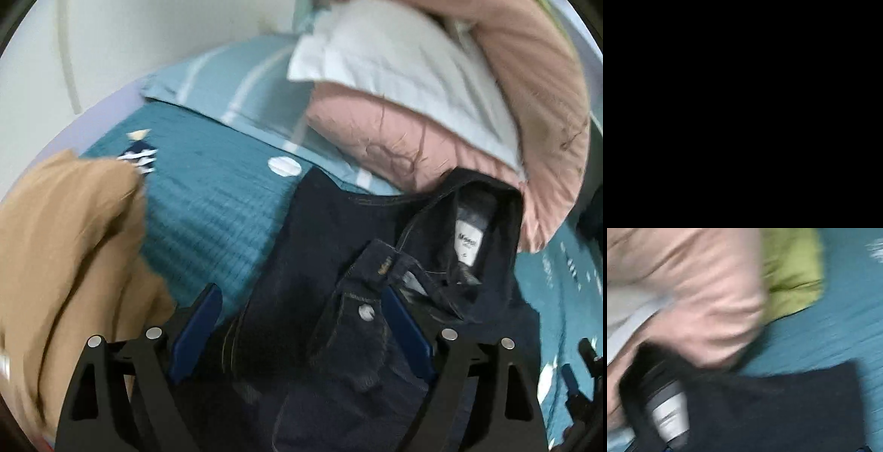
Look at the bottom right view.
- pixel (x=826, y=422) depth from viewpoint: 8.3 inches
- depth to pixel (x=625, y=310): 12.8 inches
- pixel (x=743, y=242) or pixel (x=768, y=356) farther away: Pixel (x=768, y=356)
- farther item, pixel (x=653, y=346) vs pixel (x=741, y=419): Pixel (x=653, y=346)
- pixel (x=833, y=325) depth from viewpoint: 11.1 inches
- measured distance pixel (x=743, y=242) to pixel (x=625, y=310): 6.7 inches
